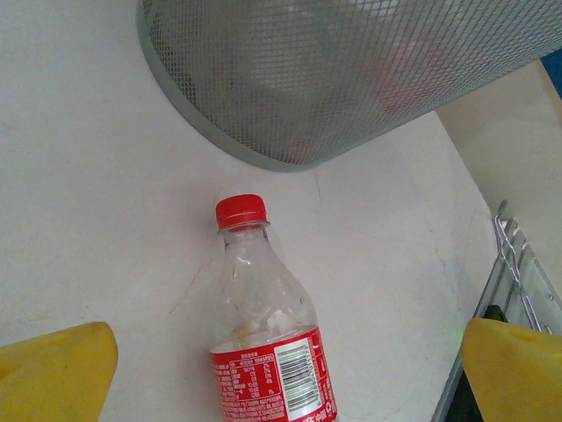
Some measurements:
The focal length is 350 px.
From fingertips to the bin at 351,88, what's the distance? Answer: 14.0 centimetres
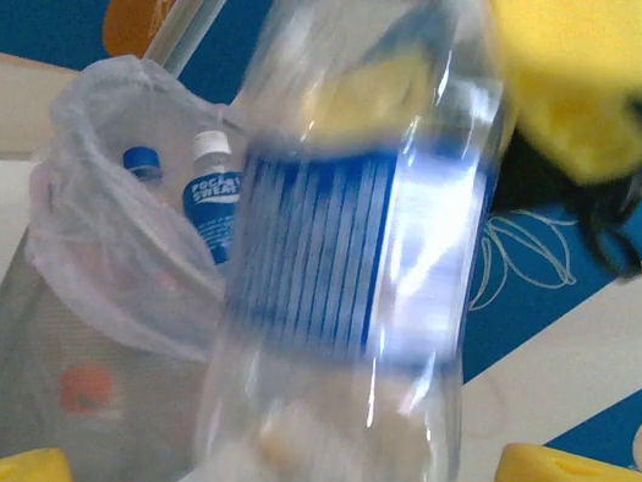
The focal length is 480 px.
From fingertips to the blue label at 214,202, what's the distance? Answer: 26.4 centimetres
